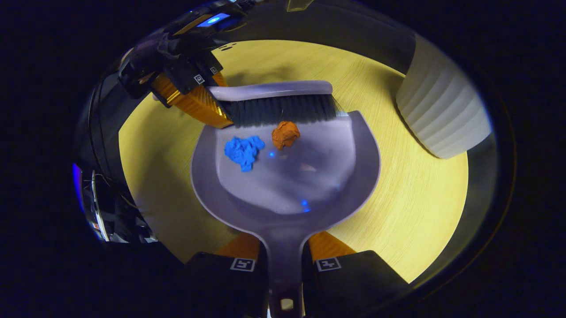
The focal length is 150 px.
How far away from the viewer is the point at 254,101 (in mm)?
158

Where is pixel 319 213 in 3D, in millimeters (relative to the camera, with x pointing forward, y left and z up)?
(134, -36, -60)

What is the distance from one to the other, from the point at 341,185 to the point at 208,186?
5.87 inches

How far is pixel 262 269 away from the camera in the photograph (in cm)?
6.5

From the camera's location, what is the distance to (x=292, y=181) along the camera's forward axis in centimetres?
15.5

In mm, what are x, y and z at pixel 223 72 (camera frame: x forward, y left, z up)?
(291, 168, 283)

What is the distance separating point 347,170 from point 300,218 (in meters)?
0.080

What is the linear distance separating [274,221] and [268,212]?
16 mm

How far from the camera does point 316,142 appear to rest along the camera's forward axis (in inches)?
6.50

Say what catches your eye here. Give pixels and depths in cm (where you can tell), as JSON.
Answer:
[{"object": "blue wad", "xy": [243, 151], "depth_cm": 16.5}, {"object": "lilac dustpan", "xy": [287, 185], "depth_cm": 15.4}, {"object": "orange wad", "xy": [285, 134], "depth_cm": 16.1}, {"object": "bin", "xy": [442, 110]}]

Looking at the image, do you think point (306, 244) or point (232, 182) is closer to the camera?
point (306, 244)

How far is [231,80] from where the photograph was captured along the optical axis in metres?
0.265

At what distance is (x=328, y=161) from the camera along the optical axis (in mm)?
157

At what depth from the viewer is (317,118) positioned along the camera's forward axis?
6.62 inches

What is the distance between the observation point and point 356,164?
0.491 feet

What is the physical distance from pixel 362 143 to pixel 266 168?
118mm

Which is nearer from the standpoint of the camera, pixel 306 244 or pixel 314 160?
pixel 306 244
